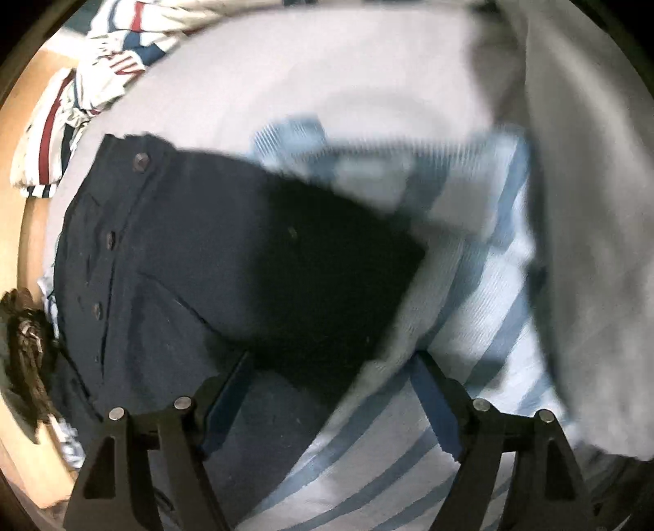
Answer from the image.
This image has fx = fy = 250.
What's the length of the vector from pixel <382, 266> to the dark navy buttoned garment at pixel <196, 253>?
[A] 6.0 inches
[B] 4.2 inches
B
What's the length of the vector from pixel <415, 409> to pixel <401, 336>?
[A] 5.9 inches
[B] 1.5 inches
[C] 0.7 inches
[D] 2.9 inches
B
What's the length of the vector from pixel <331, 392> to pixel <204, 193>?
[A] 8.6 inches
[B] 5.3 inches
B
